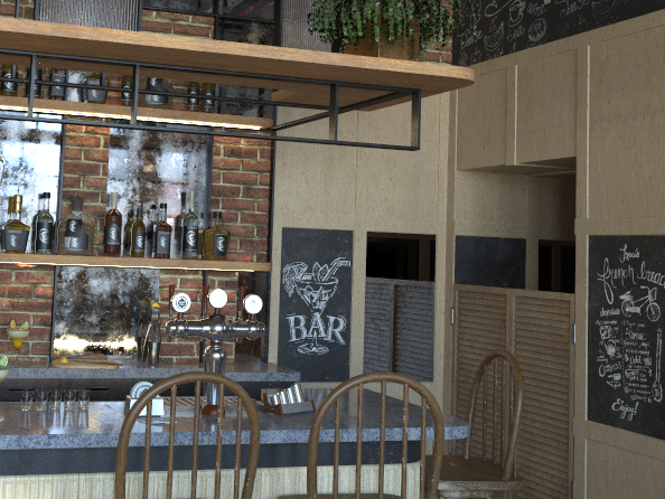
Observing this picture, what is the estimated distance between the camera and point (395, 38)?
3292 millimetres

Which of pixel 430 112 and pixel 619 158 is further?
pixel 430 112

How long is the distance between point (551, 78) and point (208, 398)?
2281 millimetres

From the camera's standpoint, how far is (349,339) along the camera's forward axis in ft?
16.8

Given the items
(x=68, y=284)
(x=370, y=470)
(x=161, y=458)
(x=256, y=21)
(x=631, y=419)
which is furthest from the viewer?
(x=256, y=21)

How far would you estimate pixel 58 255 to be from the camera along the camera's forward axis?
14.2 ft

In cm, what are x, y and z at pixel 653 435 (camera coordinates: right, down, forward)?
(120, 70, 402)

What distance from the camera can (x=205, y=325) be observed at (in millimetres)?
3300

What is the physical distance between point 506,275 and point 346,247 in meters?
0.91

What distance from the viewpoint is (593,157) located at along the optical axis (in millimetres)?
4330

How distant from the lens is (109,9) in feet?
10.4

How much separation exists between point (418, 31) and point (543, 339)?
1.83 m

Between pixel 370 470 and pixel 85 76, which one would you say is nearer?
pixel 370 470

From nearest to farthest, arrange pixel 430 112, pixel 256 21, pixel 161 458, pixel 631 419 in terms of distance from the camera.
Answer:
pixel 161 458 < pixel 631 419 < pixel 256 21 < pixel 430 112

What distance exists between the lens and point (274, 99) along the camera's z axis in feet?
13.1

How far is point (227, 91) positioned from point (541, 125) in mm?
1495

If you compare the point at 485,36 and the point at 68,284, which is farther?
the point at 485,36

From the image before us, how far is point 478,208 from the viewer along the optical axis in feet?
17.6

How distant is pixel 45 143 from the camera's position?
4.46 meters

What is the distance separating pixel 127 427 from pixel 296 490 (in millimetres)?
838

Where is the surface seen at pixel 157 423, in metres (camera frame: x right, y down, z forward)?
(-0.54, 0.54, 3.09)

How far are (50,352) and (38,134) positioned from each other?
1009mm

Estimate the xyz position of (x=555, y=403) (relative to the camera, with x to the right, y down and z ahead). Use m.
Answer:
(0.96, 0.66, 4.54)
